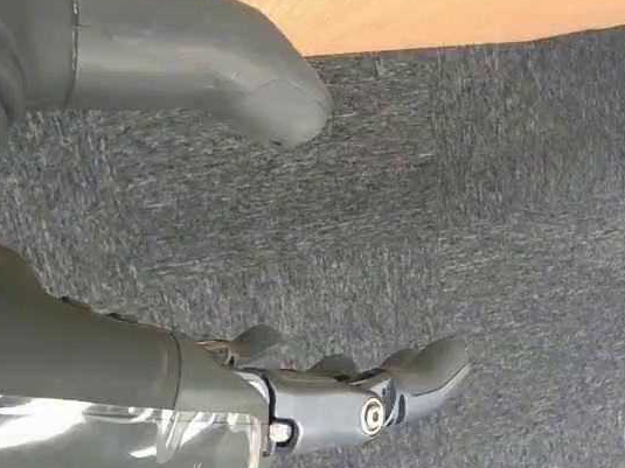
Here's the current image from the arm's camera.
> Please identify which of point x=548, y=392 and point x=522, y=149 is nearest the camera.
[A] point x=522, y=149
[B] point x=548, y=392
[A] point x=522, y=149
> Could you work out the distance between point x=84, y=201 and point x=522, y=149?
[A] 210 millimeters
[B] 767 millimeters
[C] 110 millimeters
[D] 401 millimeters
[B] 767 millimeters
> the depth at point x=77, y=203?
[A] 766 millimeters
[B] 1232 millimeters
[A] 766 millimeters
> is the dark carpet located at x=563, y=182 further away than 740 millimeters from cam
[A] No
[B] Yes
[B] Yes
